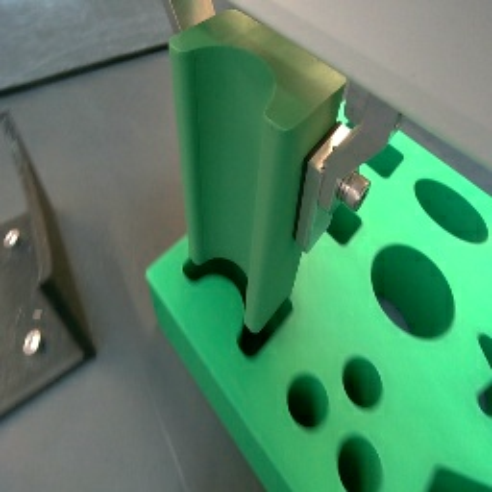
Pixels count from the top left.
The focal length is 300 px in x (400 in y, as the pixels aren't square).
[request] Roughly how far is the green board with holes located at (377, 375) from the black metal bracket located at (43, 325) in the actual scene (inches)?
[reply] 8.6 in.
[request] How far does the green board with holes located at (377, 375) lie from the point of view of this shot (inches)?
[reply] 6.4 in.
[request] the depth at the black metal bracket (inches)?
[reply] 8.2 in.
